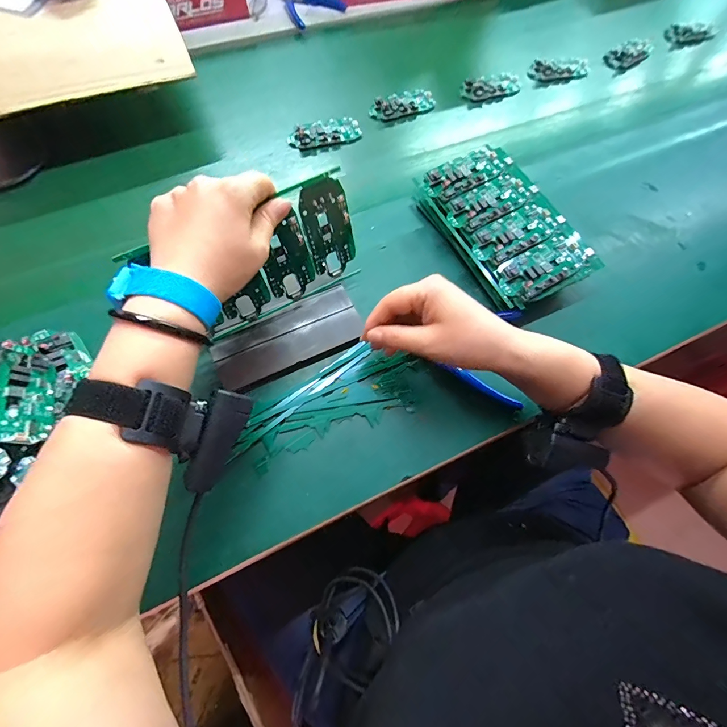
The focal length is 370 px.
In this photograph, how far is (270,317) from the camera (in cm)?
37.2

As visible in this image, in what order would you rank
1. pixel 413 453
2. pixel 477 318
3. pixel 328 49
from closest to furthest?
pixel 477 318
pixel 413 453
pixel 328 49

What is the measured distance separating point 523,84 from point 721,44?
0.395 m

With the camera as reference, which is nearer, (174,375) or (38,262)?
(174,375)

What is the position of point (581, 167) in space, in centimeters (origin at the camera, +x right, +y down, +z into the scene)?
(30.2, -27.1, 50.7)

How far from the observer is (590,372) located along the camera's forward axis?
0.283m

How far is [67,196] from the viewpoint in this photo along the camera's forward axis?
0.433 meters

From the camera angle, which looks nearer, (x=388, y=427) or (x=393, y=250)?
(x=388, y=427)

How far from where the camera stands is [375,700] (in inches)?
10.76

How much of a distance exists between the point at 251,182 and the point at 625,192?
48.3 centimetres

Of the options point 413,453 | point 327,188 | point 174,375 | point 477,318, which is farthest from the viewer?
point 413,453

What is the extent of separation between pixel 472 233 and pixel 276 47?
0.488 metres

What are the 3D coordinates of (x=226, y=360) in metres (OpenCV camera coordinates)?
(-0.132, -0.003, 0.355)

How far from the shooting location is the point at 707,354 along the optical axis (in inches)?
34.15

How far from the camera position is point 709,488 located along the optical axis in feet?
0.899

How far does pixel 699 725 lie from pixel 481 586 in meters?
0.187

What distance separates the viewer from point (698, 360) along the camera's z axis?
0.886 meters

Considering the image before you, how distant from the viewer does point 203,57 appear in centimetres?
58.3

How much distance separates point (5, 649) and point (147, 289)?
183mm

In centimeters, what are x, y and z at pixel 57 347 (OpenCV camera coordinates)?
(-28.4, -1.5, 34.1)

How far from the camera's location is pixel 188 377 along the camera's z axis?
0.232 m

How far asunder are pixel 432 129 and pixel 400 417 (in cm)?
42.6

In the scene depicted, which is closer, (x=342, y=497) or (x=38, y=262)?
(x=342, y=497)
